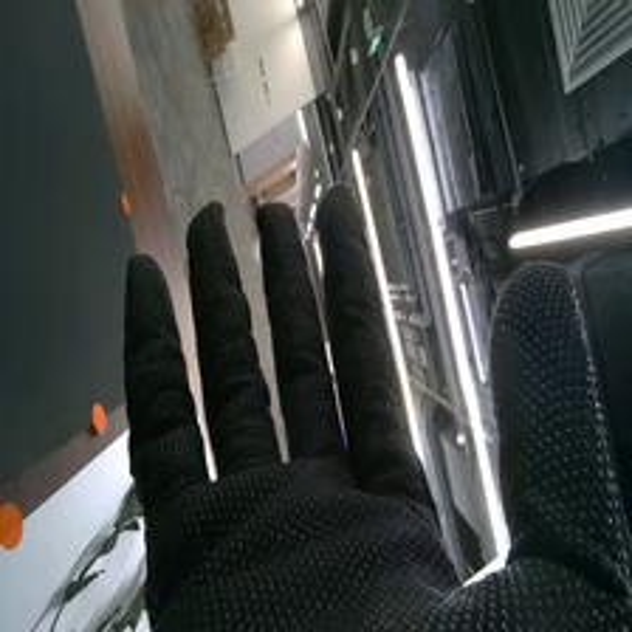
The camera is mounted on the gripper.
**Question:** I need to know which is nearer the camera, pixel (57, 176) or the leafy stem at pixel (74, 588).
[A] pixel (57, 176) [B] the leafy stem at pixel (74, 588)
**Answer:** [B]

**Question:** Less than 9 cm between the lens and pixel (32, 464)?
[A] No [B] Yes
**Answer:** [A]

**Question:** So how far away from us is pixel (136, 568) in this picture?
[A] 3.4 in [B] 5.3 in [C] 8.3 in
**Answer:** [C]

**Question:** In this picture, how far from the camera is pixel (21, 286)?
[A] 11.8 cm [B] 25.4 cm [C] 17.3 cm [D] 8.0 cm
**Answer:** [C]

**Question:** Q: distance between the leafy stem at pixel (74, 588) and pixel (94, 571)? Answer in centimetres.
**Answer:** 1.3 cm

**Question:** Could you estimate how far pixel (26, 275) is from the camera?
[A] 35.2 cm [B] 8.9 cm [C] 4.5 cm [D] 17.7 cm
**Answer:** [D]

